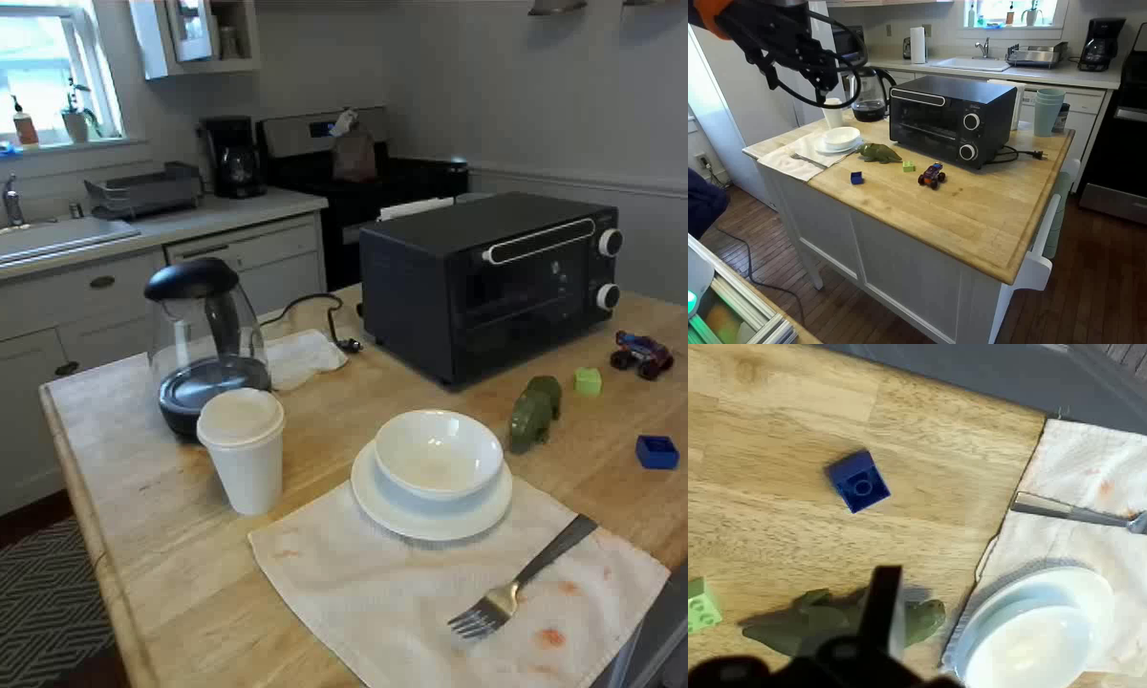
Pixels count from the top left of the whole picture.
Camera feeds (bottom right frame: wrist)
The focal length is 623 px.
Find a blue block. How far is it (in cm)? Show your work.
Pixel: (859, 481)
Edge pixels: (843, 456), (870, 507)
Size in pixels = sqrt((870 - 843)^2 + (507 - 456)^2) = 58 px
True size ≈ 4.2 cm
Depth = focal length * true size / size in pixels = 623 * 4.2 / 58 = 45.1 cm
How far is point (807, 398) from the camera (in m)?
0.41
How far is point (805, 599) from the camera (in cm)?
50.7
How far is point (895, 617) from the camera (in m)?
0.14
